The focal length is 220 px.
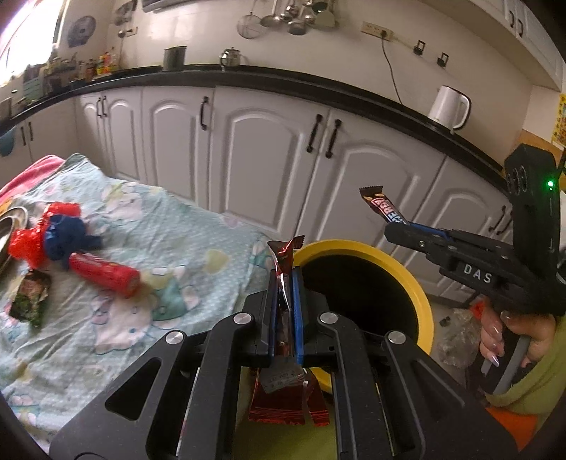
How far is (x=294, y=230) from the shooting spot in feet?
2.843

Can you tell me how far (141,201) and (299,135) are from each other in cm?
50.9

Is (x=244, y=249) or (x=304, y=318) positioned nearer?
(x=304, y=318)

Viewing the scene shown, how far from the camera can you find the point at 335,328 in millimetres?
72

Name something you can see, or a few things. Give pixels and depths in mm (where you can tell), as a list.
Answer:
- green packet [30,299]
- white kettle [449,107]: 666 mm
- red foil wrapper [283,255]: 120 mm
- snack-bar wrapper [382,207]: 182 mm
- light blue cartoon cloth [184,233]: 262 mm
- steel plate [11,219]

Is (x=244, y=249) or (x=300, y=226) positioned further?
(x=300, y=226)

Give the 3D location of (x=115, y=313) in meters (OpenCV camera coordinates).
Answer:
(-0.167, 0.088, 0.156)

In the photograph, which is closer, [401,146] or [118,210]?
[118,210]

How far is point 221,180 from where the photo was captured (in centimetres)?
82.9

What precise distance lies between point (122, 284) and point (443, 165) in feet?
2.621

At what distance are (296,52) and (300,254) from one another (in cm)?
110.9

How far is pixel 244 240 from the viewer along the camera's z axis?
279mm

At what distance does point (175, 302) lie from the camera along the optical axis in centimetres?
18.8

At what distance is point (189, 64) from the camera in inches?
40.78

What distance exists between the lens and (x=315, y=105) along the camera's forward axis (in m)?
0.568

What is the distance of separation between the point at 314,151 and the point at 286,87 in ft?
0.726

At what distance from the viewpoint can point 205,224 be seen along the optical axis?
282mm

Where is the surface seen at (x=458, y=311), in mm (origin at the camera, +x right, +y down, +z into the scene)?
(838, 411, 725)
